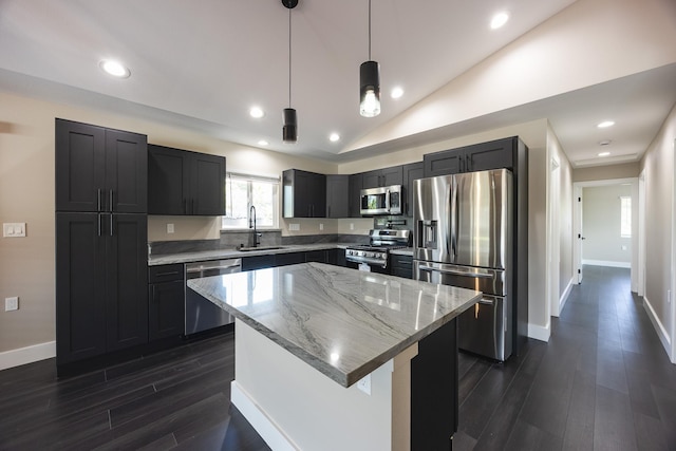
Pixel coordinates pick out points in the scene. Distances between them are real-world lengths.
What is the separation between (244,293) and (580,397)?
8.43 feet

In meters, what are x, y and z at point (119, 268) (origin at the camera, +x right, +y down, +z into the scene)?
(-2.09, 0.41, 2.60)

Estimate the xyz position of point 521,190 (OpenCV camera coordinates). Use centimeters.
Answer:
(191, -36, 283)

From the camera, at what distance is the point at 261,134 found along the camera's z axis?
3.64m

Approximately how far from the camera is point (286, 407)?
1.54m

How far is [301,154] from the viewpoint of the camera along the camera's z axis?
15.5 ft

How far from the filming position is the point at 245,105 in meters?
3.01

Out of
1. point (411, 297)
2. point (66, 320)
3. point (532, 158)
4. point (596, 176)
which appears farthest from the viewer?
point (596, 176)

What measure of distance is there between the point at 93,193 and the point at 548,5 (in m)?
4.26

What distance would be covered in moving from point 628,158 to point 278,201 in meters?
6.15

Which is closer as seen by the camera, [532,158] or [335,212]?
[532,158]

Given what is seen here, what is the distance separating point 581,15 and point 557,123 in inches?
43.8

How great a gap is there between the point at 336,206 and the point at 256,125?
197 cm

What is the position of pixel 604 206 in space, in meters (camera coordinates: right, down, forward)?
(7.52, -0.54, 7.67)

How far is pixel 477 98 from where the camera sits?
2.88 meters

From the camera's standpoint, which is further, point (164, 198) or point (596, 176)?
point (596, 176)

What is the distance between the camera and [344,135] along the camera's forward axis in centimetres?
404

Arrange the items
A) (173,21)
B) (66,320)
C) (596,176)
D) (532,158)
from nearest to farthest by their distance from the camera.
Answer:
(173,21), (66,320), (532,158), (596,176)

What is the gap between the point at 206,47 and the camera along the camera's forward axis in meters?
2.23

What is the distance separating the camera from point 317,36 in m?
2.32

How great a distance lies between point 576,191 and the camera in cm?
573

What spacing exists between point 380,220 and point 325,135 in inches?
64.8

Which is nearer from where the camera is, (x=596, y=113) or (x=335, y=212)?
(x=596, y=113)
